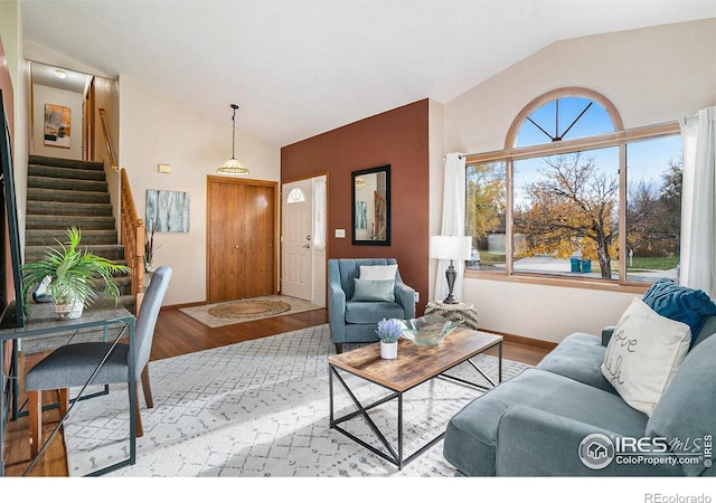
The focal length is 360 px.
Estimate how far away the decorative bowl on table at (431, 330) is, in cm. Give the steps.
Opposite edges: (402, 323), (461, 323)
True size ≈ 38.4 cm
Size in pixels = 461 - 402 = 59 px
Depth = focal length × true size / size in pixels = 360 × 38.4 / 59 = 234.3 cm
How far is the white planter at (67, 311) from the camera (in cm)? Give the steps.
Opposite edges: (54, 312), (84, 307)
True size ≈ 15.2 cm
Size in pixels = √((84 - 54)² + (312 - 307)²) = 30 px
Depth = focal length × true size / size in pixels = 360 × 15.2 / 30 = 182.4 cm
